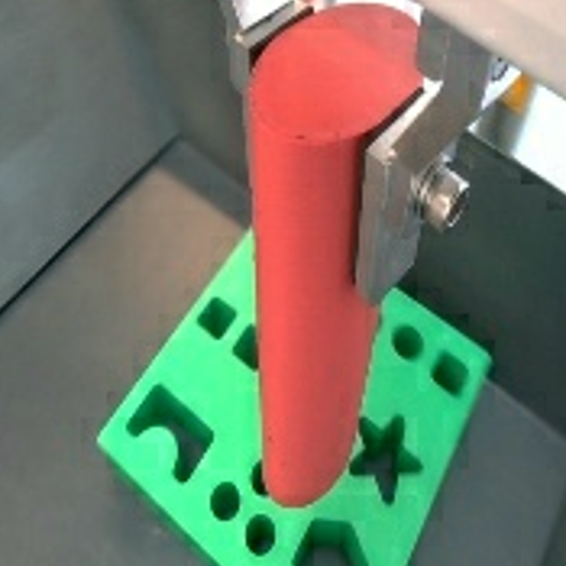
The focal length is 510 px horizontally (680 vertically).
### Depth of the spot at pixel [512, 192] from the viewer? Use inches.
It's roughly 15.6in from the lens.

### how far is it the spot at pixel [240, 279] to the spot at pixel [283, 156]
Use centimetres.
Roughly 34.0cm.

